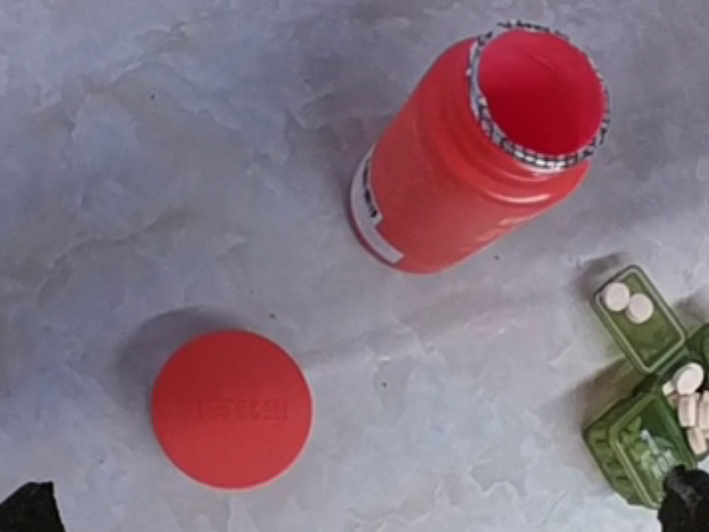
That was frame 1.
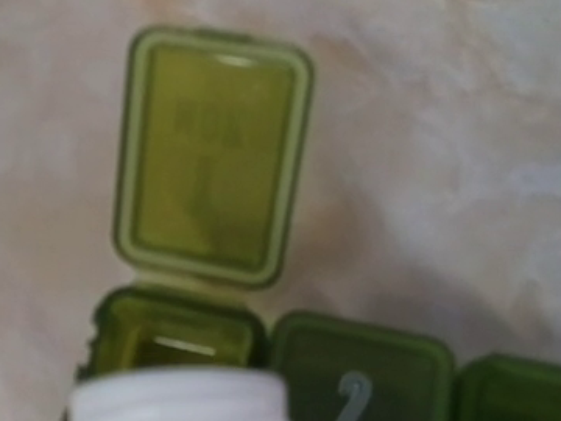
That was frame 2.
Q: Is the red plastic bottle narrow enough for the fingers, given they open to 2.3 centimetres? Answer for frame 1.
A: no
